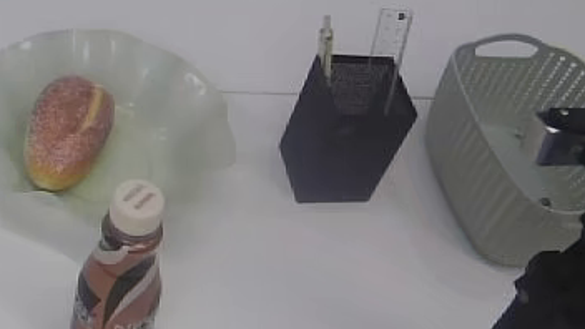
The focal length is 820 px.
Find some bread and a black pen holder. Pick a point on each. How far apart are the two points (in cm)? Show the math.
Bread: at (72, 117), depth ≈ 64.9 cm
Black pen holder: at (349, 125), depth ≈ 65.0 cm
Difference in the image plane ≈ 22.0 cm
Depth difference = 65.0 - 64.9 = 0.1 cm
Distance = √(difference in the image plane² + depth difference²) = √(22.0² + 0.1²) = 22.0 cm
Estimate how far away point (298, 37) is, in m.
0.857
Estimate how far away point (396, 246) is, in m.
0.718
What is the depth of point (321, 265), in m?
0.690
